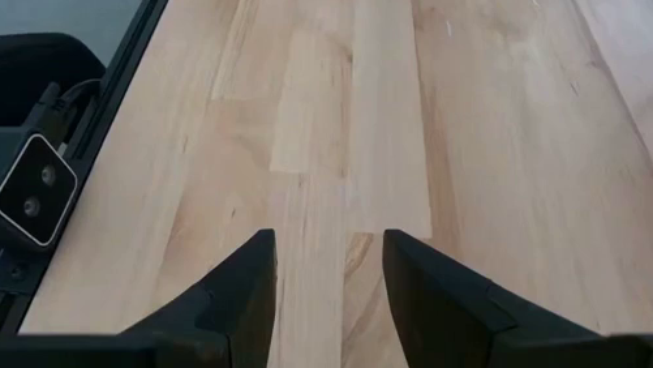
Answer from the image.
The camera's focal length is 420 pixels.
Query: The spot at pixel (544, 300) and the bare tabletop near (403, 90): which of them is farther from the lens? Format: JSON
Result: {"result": "bare tabletop near (403, 90)"}
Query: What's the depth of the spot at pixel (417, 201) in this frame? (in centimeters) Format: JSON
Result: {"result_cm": 24.5}
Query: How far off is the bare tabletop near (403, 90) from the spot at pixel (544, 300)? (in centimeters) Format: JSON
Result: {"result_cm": 15.3}
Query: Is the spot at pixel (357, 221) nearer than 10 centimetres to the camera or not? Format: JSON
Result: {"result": false}
